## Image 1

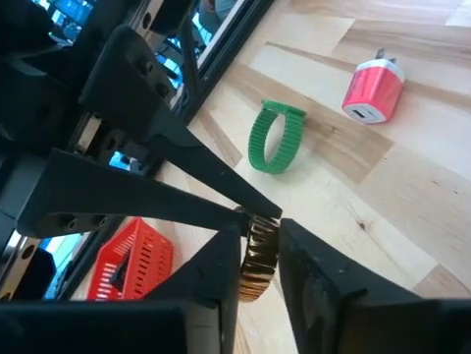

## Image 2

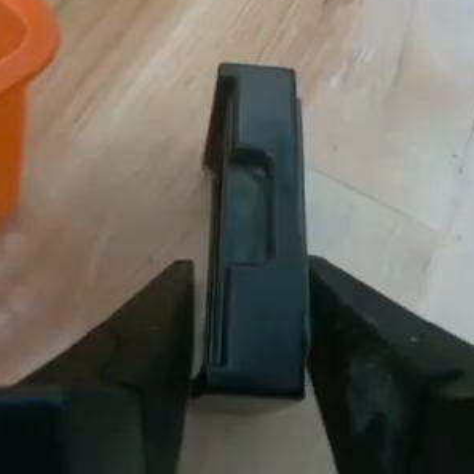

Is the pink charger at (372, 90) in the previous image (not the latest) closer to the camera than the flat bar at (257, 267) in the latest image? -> no
